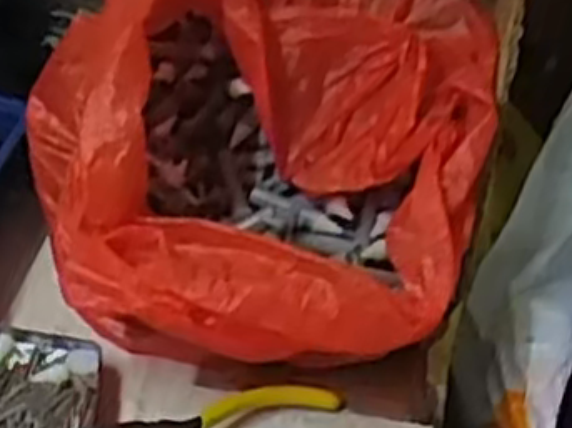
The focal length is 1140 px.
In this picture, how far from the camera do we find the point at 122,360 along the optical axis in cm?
51.5

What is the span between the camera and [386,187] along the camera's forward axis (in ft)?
1.750

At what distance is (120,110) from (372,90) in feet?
0.434

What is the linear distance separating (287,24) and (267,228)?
0.339 feet

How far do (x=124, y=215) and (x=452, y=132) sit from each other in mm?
159

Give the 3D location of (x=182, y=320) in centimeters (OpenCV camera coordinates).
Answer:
(-4.3, 4.4, 46.9)

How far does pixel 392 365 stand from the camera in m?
0.504

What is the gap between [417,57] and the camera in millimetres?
545

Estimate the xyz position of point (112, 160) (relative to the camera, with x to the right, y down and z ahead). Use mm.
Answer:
(-74, -23, 481)

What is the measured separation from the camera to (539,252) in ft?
1.901

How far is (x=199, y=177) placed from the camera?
56.5 centimetres

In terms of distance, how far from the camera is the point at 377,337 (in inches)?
18.40

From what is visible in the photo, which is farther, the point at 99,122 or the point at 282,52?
the point at 282,52

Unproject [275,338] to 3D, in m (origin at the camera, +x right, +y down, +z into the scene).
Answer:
(-0.004, 0.052, 0.471)

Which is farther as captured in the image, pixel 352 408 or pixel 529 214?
pixel 529 214

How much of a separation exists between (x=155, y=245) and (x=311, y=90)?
135 mm

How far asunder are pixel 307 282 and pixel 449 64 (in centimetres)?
13.8

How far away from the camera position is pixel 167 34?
23.21 inches

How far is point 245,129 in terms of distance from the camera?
1.895 ft

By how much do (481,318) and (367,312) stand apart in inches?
4.98

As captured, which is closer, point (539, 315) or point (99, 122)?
point (99, 122)
